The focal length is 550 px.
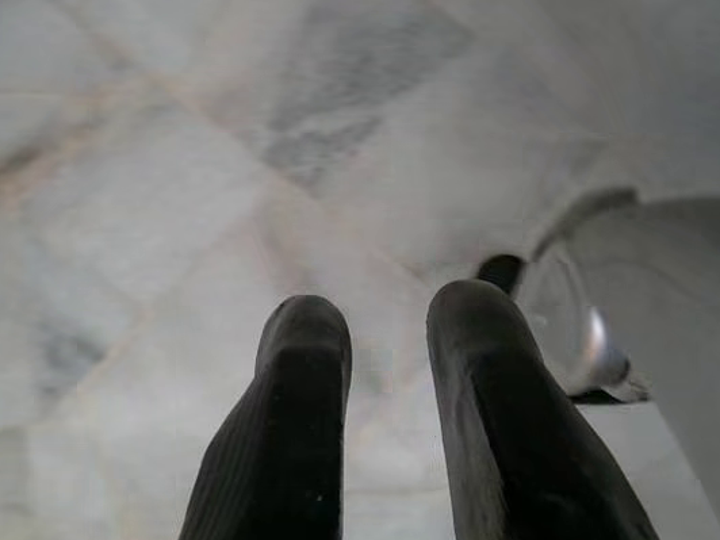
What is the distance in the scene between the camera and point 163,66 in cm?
61.0

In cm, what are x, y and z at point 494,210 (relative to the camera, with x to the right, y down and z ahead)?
(14.9, -6.6, 61.2)

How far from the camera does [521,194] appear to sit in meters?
0.606

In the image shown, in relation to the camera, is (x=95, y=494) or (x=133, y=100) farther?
(x=95, y=494)

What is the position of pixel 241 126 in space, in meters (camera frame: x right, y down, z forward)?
(-0.129, -0.157, 0.606)

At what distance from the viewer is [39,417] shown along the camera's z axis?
701mm

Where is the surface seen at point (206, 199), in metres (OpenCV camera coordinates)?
(-0.175, -0.080, 0.630)

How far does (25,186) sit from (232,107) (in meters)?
0.269

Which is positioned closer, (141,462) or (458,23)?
(458,23)

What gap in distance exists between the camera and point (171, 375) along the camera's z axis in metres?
0.665

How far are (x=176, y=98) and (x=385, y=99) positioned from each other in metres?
0.230

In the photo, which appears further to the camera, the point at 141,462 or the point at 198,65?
the point at 141,462

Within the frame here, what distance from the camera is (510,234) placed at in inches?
24.07

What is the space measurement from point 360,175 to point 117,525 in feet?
1.807

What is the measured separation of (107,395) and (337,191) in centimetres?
38.3

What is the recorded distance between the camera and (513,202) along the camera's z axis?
60.8 cm

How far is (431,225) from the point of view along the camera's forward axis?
2.061 ft

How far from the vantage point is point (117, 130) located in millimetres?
620

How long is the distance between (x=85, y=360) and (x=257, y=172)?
315mm

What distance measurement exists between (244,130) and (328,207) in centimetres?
12.4

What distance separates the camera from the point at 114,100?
618 millimetres
